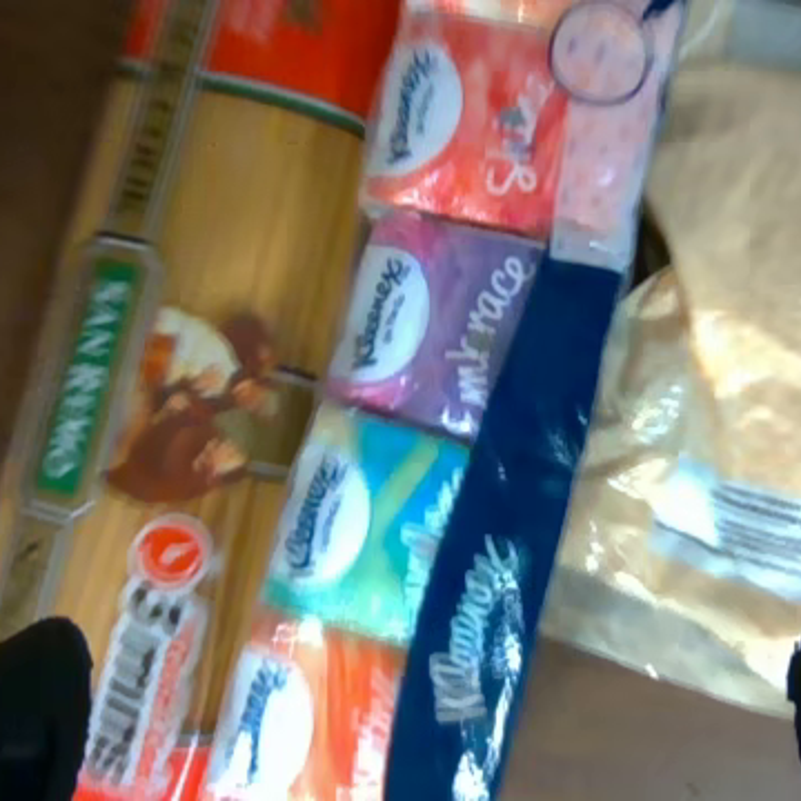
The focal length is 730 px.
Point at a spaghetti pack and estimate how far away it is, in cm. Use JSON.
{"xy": [279, 510], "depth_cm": 18.6}
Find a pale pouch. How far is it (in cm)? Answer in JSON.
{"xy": [764, 510], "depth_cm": 23.0}
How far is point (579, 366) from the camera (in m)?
0.183
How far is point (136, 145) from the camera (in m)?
0.207
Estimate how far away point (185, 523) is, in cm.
19.8
